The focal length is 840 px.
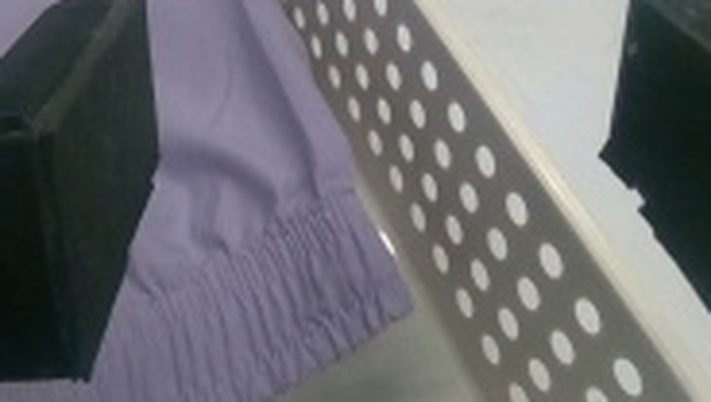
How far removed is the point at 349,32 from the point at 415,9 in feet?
0.144

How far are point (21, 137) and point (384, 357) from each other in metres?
0.191

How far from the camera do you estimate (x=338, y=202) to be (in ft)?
0.756

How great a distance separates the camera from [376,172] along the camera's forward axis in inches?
10.75

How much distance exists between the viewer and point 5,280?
7.8cm

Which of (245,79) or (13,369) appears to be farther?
(245,79)

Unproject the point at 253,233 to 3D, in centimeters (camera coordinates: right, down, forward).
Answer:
(-2.8, 0.9, 23.1)

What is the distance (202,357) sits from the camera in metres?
0.214

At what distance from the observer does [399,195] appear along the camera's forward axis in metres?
0.262

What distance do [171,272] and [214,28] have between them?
89mm

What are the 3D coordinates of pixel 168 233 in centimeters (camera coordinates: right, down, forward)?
(-5.1, 0.9, 23.0)

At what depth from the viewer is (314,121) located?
0.240 metres

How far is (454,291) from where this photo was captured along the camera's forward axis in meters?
0.244

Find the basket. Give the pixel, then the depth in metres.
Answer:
[454,121], 0.218 metres

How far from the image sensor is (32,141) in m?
0.072

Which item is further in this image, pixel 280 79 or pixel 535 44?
pixel 535 44

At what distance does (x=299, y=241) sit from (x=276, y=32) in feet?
0.231

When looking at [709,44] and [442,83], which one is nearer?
[709,44]
